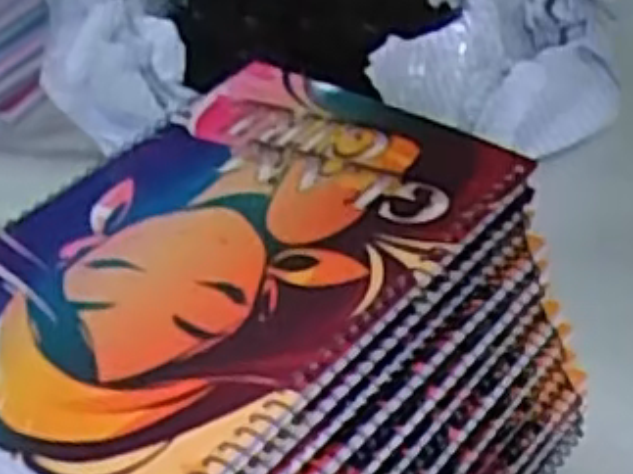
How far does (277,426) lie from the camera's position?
0.322m

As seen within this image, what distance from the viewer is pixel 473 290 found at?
38.9 cm

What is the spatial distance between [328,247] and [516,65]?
23.9 centimetres

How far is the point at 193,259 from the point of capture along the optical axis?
380 mm

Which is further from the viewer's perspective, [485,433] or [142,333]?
[485,433]

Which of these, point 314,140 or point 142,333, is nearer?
point 142,333

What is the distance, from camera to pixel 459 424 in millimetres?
397

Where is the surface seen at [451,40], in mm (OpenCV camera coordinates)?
(74, -108, 606)

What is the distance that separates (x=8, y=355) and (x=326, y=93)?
0.538 feet

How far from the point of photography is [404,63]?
60.0cm

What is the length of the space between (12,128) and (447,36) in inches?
11.33

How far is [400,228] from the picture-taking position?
1.235ft

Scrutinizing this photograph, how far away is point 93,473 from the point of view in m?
0.314

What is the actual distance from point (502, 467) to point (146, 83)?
286mm

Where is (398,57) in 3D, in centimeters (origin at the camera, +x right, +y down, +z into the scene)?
(4.5, -9.6, 59.6)

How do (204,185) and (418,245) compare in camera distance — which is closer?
(418,245)

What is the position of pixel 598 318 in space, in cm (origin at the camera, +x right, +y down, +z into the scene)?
(13.6, 3.9, 51.9)

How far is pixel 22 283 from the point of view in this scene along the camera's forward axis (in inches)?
15.19

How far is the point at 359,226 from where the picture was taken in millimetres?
381

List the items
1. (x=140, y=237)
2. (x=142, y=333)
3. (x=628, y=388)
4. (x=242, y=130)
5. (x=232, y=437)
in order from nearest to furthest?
(x=232, y=437) < (x=142, y=333) < (x=140, y=237) < (x=242, y=130) < (x=628, y=388)

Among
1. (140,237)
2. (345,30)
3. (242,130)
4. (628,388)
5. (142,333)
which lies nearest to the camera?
(142,333)

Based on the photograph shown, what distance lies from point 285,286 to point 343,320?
0.026 meters

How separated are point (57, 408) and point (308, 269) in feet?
0.295
